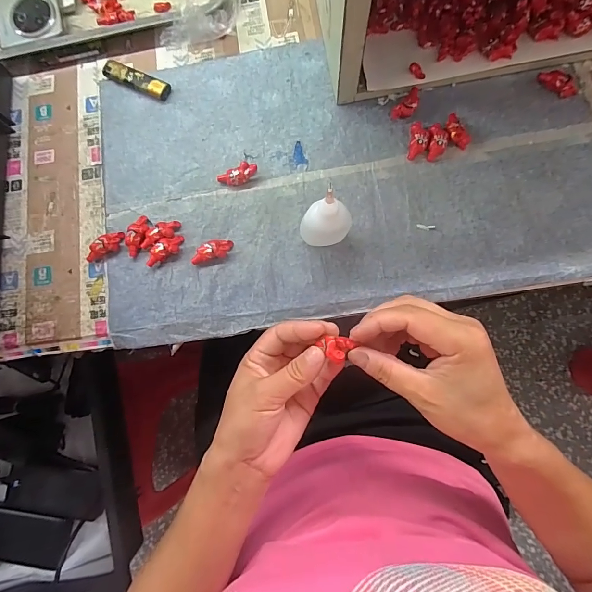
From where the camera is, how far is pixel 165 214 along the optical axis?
361 mm

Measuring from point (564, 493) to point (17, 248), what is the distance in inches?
20.92

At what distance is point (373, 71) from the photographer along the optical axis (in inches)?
13.88

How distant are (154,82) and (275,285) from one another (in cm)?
25.9

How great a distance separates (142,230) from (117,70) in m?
0.187

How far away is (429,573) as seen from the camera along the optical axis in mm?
242

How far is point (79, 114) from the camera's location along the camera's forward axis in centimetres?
38.1

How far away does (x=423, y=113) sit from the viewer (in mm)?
359

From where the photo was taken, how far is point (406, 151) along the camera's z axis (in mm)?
354

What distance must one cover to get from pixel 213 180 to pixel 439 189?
230 mm

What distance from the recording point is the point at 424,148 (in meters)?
0.348

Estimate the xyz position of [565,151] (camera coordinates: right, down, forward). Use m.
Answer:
(0.262, -0.142, 0.348)

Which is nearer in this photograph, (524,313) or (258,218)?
(258,218)

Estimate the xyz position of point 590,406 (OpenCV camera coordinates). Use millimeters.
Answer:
(762, 279, 982)

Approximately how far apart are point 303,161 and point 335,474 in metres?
0.315

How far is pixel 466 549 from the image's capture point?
313mm

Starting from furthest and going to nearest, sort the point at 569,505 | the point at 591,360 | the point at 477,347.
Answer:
the point at 591,360
the point at 569,505
the point at 477,347

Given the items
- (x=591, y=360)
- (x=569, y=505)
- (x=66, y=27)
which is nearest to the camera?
(x=569, y=505)

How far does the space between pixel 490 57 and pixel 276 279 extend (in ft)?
0.988

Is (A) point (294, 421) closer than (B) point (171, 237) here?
Yes

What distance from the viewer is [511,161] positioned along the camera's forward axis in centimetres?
34.9

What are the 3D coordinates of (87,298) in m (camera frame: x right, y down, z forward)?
(-0.212, 0.001, 0.356)

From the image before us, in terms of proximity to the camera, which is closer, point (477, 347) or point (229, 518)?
point (477, 347)
